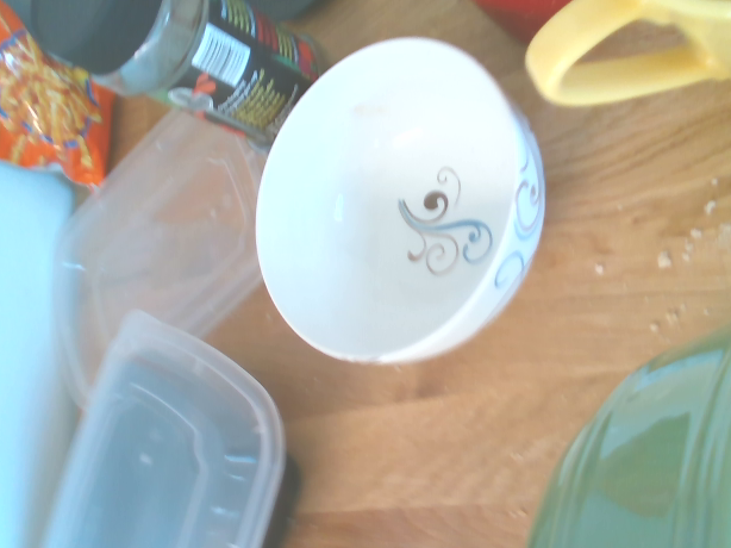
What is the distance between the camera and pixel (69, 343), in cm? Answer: Around 54.8 cm.
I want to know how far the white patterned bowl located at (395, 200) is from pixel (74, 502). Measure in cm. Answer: Around 24.9 cm.
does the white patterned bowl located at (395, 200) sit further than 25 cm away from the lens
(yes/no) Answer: Yes.
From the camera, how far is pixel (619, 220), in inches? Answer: Around 12.2 in.
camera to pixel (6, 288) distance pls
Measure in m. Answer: Around 0.536 m.
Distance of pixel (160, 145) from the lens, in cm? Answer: Around 50.9 cm.
